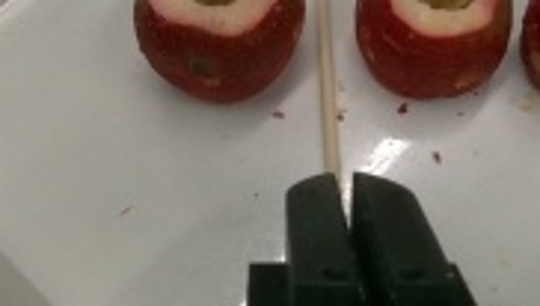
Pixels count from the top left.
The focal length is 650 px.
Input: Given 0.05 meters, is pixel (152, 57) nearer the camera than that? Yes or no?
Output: no
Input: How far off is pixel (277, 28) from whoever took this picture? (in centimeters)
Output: approx. 11.5 centimeters
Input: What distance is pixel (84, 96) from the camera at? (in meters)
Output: approx. 0.131 meters
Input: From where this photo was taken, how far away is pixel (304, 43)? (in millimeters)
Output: approx. 134 millimeters
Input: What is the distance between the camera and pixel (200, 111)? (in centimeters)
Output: approx. 12.8 centimeters
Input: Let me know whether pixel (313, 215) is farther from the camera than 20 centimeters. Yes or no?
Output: no
